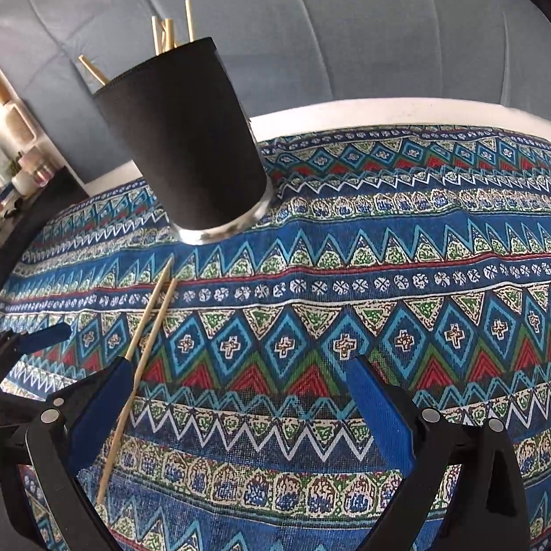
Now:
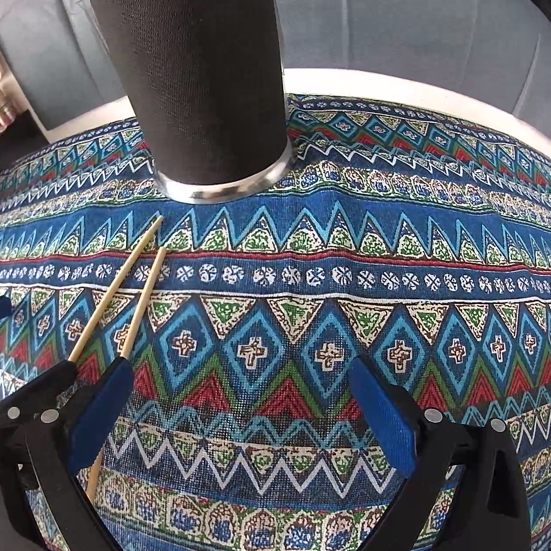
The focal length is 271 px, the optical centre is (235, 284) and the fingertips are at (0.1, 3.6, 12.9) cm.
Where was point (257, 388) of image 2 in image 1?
[232, 371]
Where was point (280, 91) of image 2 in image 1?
[254, 151]
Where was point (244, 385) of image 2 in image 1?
[223, 369]
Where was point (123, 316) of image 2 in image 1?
[146, 328]
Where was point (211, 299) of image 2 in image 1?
[206, 312]
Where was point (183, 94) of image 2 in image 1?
[176, 162]
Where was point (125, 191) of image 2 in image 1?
[148, 237]
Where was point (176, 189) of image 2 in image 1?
[186, 234]
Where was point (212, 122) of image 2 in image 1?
[200, 183]
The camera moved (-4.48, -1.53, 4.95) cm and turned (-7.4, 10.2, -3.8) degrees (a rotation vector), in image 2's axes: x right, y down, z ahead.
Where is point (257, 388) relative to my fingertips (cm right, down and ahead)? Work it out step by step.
Match in image 1: (232, 371)
Lens distortion: small
Without the rotation = (232, 371) rotated by (7.4, -10.2, 3.8) degrees = (179, 333)
Parallax in x = 179 - 257 = -78 px
Pixels from centre = 179 - 235 = -56 px
Depth = (focal length * move right - pixels from centre * move ahead) / parallax = (271 * (-4.48) - (-56) * 4.95) / (-78) = (-1214.08 - (-277.2)) / (-78) = -936.88 / (-78) = 12.0 cm
Right of the camera: about 1.0 cm
Down from the camera: about 4.9 cm
From the fingertips = (right, down, depth) - fingertips = (1.0, 4.9, 12.0) - (0.1, 3.6, 12.9) = (0.9, 1.3, -0.9) cm
Is that point where the fingertips would close? yes
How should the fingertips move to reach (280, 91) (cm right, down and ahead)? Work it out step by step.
Match in image 1: (254, 151)
Lens distortion: too large to triangulate
Depth: about 14.3 cm
Right of the camera: about 3.0 cm
Down from the camera: about -12.7 cm
From the fingertips = (right, down, depth) - fingertips = (3.0, -12.7, 14.3) - (0.1, 3.6, 12.9) = (2.9, -16.3, 1.4) cm
Is that point where the fingertips would close? no
